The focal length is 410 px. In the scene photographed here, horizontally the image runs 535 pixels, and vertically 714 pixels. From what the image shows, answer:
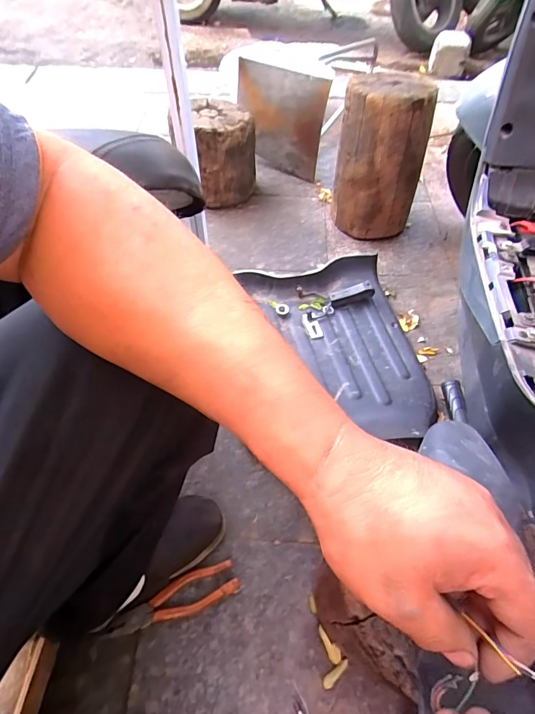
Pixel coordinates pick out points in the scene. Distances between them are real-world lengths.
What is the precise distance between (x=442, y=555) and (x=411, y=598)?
0.026 meters

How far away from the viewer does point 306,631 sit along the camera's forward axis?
1.882 feet

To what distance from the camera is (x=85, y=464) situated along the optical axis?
275 mm

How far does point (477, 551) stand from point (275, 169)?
1.261 meters

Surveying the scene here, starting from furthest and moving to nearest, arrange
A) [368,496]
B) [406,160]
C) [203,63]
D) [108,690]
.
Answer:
[203,63], [406,160], [108,690], [368,496]

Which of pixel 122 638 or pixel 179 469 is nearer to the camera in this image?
pixel 179 469

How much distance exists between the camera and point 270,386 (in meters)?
0.219

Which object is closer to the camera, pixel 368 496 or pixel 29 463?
pixel 368 496

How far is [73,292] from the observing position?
23.3 centimetres

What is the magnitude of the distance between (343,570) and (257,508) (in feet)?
1.598

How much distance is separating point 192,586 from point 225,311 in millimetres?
520

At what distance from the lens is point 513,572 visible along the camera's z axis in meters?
0.194

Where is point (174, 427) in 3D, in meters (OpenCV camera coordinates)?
(-0.074, 0.056, 0.323)

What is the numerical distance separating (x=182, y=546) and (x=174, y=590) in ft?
0.221

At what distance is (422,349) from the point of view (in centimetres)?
86.6

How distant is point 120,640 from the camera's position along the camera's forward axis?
56.8 cm

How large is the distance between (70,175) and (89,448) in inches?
6.72

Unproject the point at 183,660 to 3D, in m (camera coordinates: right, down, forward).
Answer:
(-0.113, 0.409, 0.550)

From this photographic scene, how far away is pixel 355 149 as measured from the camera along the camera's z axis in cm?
93.3

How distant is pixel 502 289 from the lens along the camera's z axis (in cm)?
51.3

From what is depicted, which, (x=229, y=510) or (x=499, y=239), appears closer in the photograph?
(x=499, y=239)

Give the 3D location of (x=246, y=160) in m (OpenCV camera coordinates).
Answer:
(-0.054, -0.494, 1.029)

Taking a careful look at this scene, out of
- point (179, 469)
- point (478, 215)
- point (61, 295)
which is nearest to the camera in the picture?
point (61, 295)
